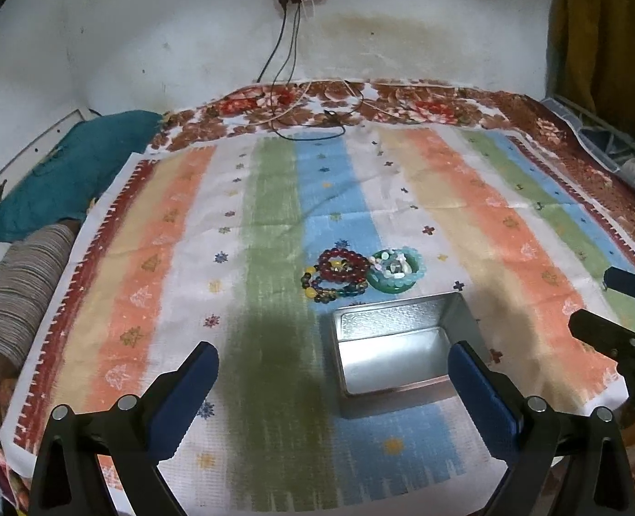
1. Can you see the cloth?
Yes.
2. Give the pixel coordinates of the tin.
397,317
